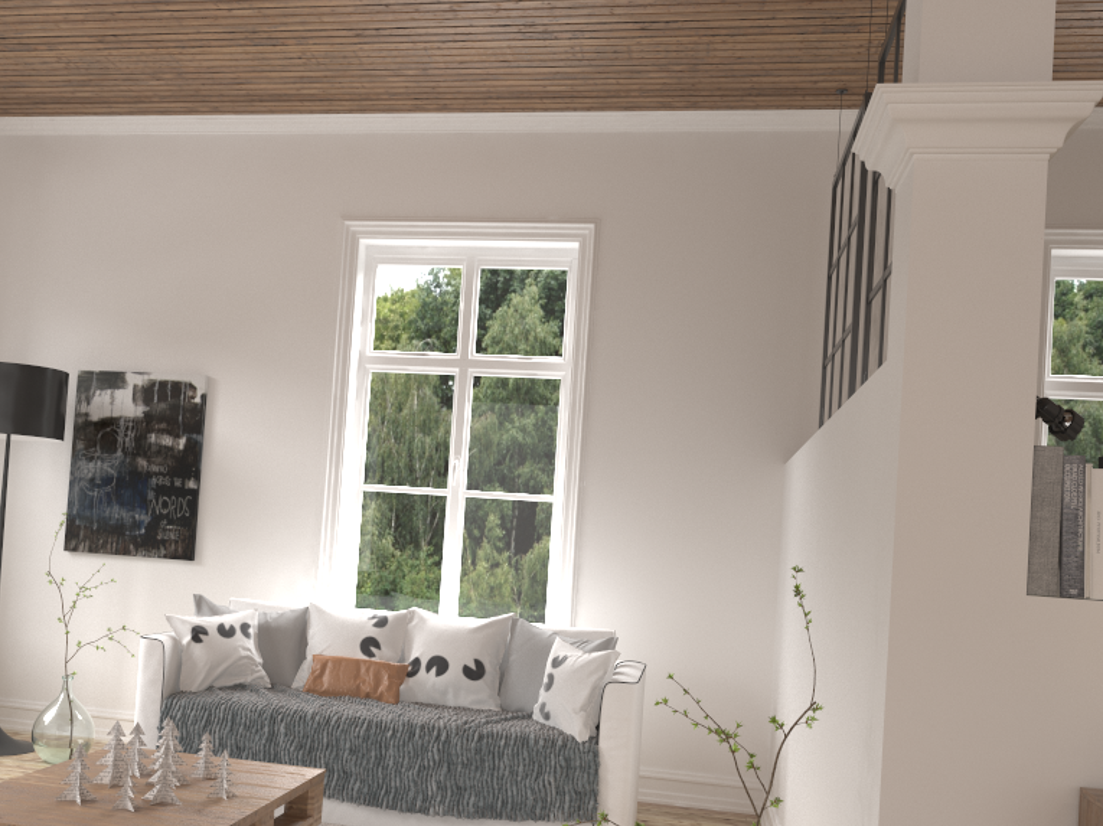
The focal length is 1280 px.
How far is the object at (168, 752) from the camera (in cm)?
390.2
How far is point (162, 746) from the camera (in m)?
4.062
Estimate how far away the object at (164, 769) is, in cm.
365.7
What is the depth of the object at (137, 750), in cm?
402.0
